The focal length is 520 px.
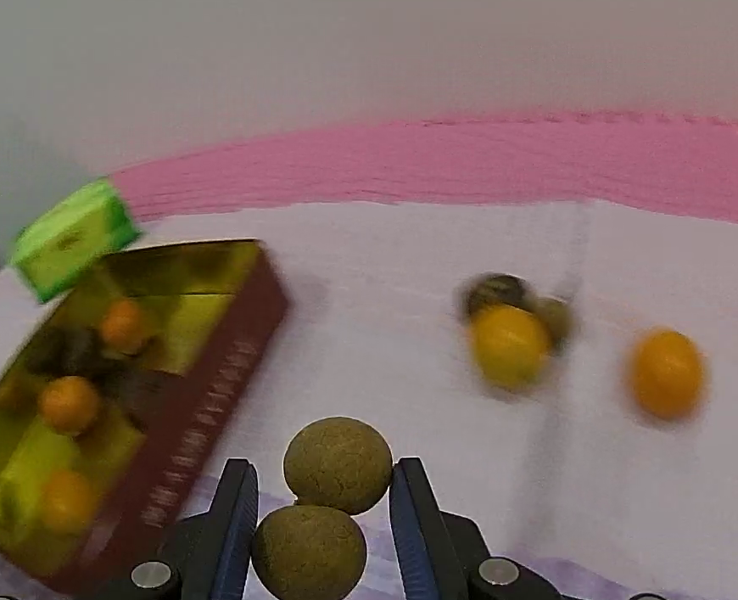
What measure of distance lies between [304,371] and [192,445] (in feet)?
0.254

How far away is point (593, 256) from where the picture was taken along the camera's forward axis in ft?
0.970

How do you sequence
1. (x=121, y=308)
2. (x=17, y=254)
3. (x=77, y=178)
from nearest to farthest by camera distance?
(x=121, y=308), (x=17, y=254), (x=77, y=178)

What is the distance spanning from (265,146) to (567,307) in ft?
1.393

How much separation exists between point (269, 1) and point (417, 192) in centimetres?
25.9

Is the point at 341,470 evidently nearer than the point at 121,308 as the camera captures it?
Yes

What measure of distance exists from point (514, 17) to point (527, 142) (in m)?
0.113

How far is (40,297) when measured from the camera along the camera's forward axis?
1.503 feet

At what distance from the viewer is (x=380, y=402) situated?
0.263 meters

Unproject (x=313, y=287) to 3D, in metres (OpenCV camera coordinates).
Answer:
(-0.037, -0.009, 0.351)

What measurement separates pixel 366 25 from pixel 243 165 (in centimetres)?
20.4

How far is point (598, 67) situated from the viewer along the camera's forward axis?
397 millimetres

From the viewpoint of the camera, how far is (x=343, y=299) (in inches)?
13.12

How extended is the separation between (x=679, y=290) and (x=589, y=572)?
0.551ft

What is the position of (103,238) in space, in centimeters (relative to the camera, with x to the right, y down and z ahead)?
(-26.5, -6.6, 47.6)

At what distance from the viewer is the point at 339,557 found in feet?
0.317

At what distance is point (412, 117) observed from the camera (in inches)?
19.86

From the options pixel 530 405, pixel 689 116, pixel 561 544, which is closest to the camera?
pixel 561 544

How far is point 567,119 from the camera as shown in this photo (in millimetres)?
431

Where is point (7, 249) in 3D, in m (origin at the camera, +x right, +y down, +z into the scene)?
(-0.865, -0.139, 1.041)

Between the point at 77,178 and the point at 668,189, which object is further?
the point at 77,178

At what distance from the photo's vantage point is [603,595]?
0.159 m

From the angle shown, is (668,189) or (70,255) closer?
(668,189)
